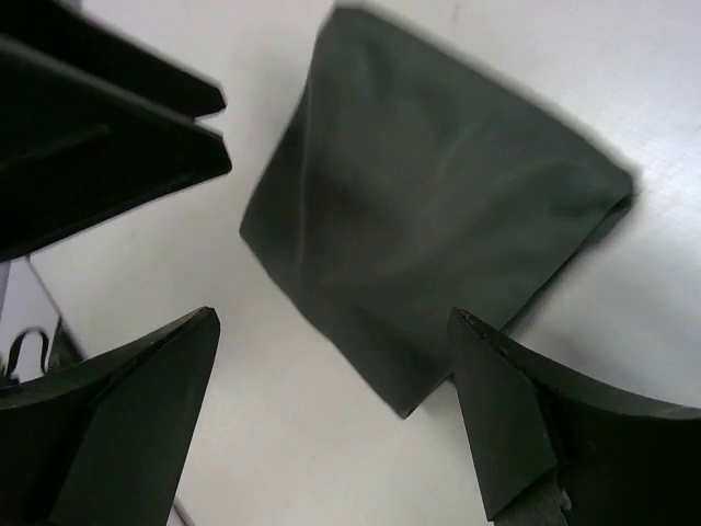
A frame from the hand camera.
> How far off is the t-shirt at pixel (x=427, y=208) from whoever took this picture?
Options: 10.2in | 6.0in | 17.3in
10.2in
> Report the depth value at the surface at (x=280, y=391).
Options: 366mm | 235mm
366mm
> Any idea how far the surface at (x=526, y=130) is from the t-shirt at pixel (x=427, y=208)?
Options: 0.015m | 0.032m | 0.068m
0.068m
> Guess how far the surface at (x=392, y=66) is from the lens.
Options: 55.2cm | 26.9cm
26.9cm
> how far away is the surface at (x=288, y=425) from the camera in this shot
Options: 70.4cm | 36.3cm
36.3cm
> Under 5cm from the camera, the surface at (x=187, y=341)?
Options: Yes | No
No
